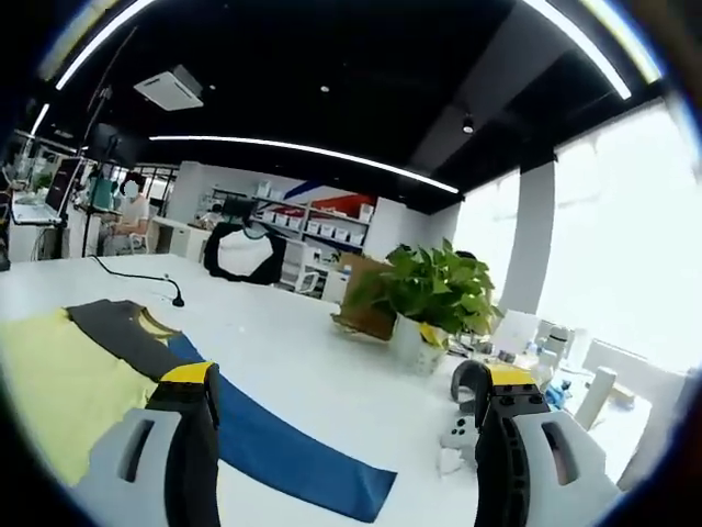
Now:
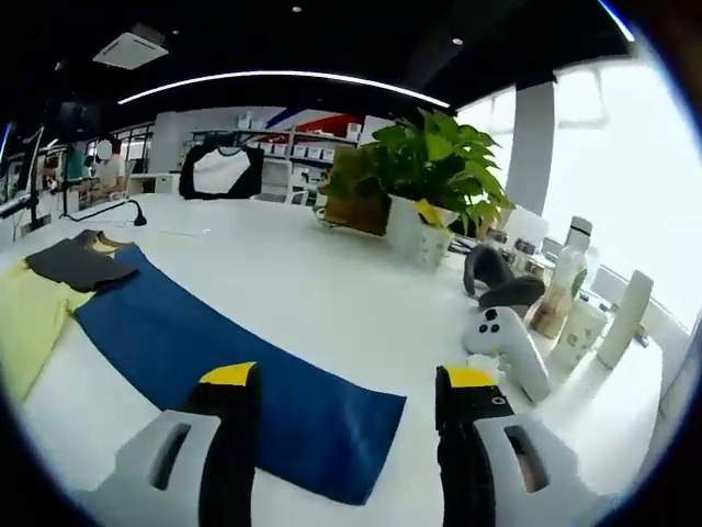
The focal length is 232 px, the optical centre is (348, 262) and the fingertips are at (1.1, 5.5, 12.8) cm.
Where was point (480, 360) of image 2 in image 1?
[449, 452]
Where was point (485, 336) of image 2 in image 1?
[454, 437]
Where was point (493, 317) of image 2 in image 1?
[461, 424]
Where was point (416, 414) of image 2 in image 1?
[402, 488]
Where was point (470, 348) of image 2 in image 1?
[443, 443]
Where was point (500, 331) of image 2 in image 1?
[464, 434]
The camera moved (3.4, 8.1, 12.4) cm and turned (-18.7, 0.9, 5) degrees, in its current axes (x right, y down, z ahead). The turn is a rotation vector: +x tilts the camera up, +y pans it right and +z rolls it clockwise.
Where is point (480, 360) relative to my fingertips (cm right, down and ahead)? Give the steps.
Match in image 1: (449, 452)
Lens distortion: too large to triangulate
Estimated depth ≈ 18.2 cm
Right of the camera ≈ 12.7 cm
Down from the camera ≈ 9.5 cm
Offset = (right, down, depth) − fingertips = (12.7, 9.5, 18.2) − (1.1, 5.5, 12.8) = (11.6, 4.0, 5.4) cm
Between the fingers? no
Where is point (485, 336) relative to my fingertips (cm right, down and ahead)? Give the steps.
Match in image 1: (454, 437)
Lens distortion: too large to triangulate
Estimated depth ≈ 20.4 cm
Right of the camera ≈ 14.4 cm
Down from the camera ≈ 7.8 cm
Offset = (right, down, depth) − fingertips = (14.4, 7.8, 20.4) − (1.1, 5.5, 12.8) = (13.3, 2.3, 7.6) cm
Between the fingers? no
